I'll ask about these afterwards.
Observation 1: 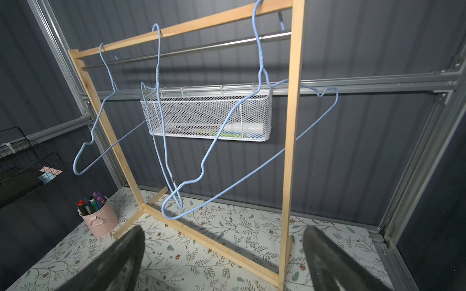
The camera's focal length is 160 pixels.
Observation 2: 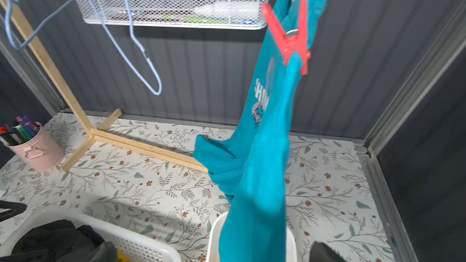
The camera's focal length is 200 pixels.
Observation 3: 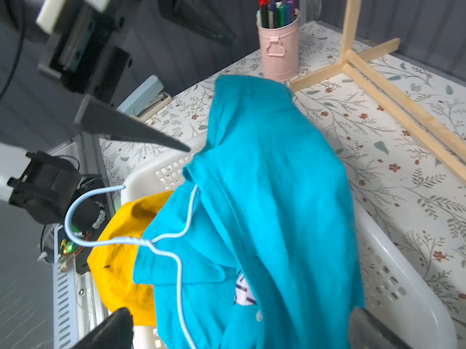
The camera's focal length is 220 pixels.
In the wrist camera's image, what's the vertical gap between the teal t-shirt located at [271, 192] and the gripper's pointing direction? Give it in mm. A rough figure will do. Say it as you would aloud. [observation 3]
up: seven millimetres
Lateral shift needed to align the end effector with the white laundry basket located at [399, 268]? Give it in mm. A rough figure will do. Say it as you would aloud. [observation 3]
right: one hundred forty-four millimetres
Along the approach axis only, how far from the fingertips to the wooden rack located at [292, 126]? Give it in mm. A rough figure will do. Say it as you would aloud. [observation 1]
one hundred fifty-one millimetres
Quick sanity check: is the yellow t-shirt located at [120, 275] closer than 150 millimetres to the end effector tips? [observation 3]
no
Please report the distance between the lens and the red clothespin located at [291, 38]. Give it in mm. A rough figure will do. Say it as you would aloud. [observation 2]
one hundred forty-two millimetres
